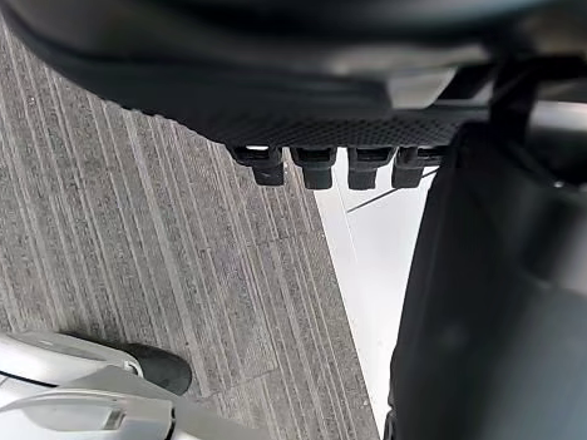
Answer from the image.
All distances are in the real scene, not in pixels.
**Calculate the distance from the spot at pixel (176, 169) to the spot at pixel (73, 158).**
approx. 0.143 meters

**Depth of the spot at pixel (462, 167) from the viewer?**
approx. 0.053 meters

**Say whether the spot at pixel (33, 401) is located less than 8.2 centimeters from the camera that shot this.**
no

